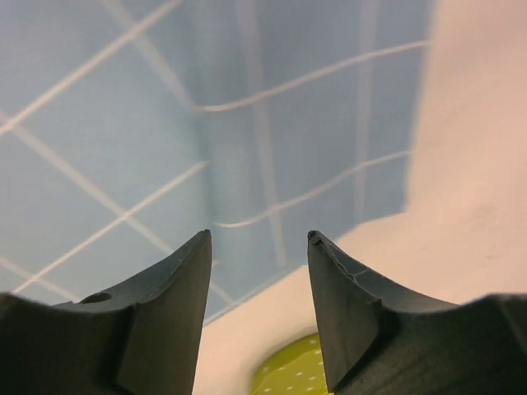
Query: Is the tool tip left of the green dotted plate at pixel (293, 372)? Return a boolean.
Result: true
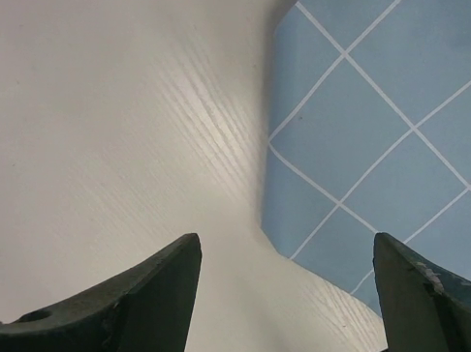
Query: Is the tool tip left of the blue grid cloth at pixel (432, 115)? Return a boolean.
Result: true
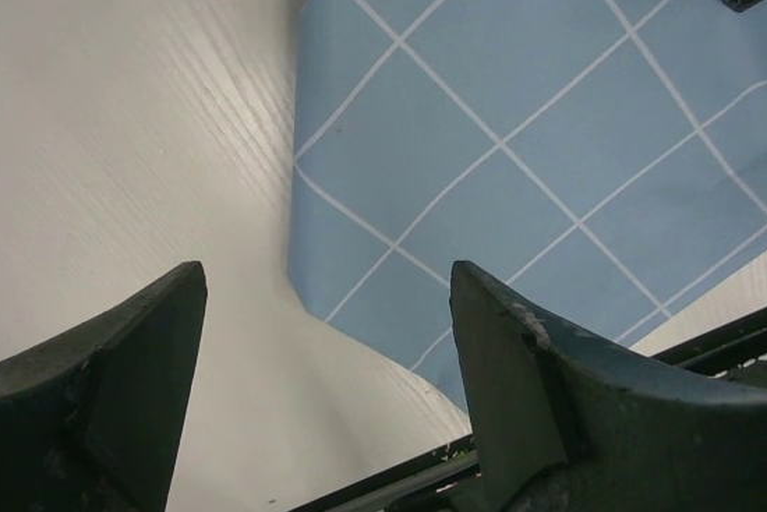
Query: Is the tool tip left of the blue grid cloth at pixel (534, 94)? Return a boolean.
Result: true
